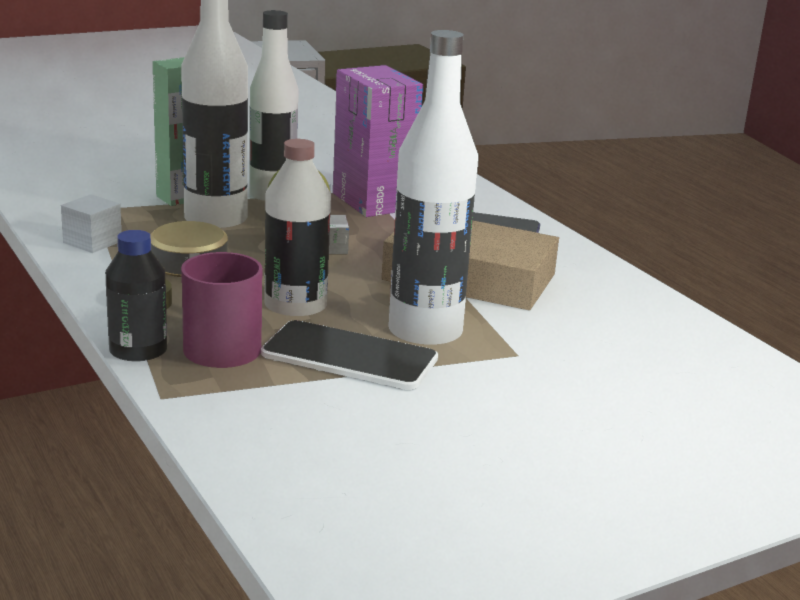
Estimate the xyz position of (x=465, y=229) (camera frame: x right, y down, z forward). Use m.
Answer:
(0.063, -0.068, 1.182)

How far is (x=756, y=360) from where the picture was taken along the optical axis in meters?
1.229

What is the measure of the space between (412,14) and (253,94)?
2.525 metres

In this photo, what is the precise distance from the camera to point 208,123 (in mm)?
1406

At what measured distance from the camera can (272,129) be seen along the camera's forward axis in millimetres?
1511

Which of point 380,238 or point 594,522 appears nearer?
point 594,522

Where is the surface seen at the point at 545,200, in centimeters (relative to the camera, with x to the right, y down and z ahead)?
(44.4, -30.3, 374.4)

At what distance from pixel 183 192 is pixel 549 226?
456 mm

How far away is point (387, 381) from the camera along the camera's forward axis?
1135 millimetres

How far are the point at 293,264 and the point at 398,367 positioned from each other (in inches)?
6.51

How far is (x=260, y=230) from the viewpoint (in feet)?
4.797

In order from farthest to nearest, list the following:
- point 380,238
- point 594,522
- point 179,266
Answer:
1. point 380,238
2. point 179,266
3. point 594,522

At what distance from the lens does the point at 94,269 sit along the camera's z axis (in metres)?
1.336

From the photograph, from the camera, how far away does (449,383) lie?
3.773 ft

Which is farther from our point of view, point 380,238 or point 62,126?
point 62,126

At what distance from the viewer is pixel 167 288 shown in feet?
4.125

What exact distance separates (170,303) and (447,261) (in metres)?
0.295
